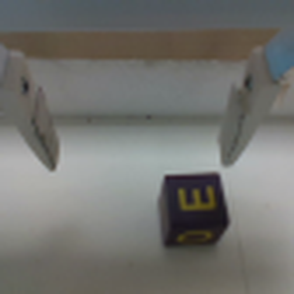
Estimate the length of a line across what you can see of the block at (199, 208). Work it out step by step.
True size: about 3.7 cm
Endpoints: (162, 208), (225, 208)
Size in the image = 225 - 162 = 63 px
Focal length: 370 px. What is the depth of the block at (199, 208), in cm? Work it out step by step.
Depth = focal length * true size / size in the image = 370 * 3.7 / 63 = 21.7 cm
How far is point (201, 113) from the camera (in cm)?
29.4
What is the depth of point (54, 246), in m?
0.233
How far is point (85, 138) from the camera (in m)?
0.278
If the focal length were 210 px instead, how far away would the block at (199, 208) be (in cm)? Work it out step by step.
Depth = focal length * true size / size in the image = 210 * 3.7 / 63 = 12.3 cm
